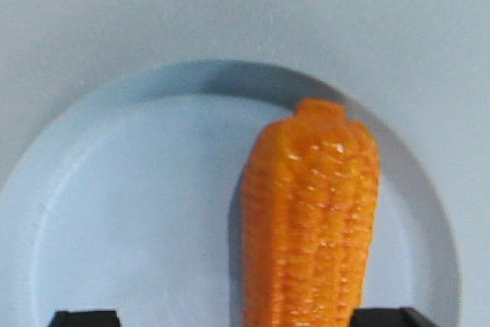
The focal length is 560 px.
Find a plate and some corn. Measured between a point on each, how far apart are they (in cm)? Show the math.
Plate: at (115, 216), depth ≈ 23.2 cm
Corn: at (311, 172), depth ≈ 18.3 cm
Gap in the image plane ≈ 7.5 cm
Depth gap = 23.2 - 18.3 = 4.9 cm
Straight-line distance = sqrt(gap in the image plane^2 + depth gap^2) = sqrt(7.5^2 + 4.9^2) = 9.0 cm
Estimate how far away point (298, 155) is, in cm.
18.3
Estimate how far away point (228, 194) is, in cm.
22.9
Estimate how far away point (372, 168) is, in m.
0.19
